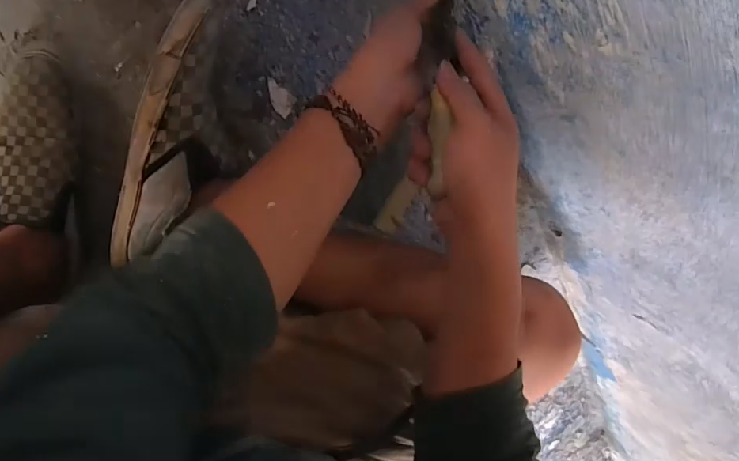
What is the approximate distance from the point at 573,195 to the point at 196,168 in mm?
349

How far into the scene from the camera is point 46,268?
13.66 inches

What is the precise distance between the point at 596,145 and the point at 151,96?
1.161 ft

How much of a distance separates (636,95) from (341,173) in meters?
0.21

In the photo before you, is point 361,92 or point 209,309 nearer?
point 209,309

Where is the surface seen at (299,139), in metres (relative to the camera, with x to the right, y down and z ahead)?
(-0.043, -0.056, 0.295)

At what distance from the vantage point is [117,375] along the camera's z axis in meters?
0.19

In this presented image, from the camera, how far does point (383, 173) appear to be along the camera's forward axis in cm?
48.4

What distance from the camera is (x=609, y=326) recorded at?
55.1cm

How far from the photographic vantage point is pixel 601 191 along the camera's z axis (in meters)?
0.40

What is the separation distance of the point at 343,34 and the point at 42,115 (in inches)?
11.55

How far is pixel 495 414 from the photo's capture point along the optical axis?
32.9 cm

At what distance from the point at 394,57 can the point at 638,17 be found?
16.7cm

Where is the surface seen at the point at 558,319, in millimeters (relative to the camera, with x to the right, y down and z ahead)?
(185, 89, 450)

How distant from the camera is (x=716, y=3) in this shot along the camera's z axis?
183 millimetres

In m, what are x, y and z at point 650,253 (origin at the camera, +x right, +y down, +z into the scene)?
(0.251, 0.026, 0.384)

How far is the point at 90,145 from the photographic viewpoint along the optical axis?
407mm

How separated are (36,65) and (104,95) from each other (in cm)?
7.9

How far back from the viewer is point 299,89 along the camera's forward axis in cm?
45.2
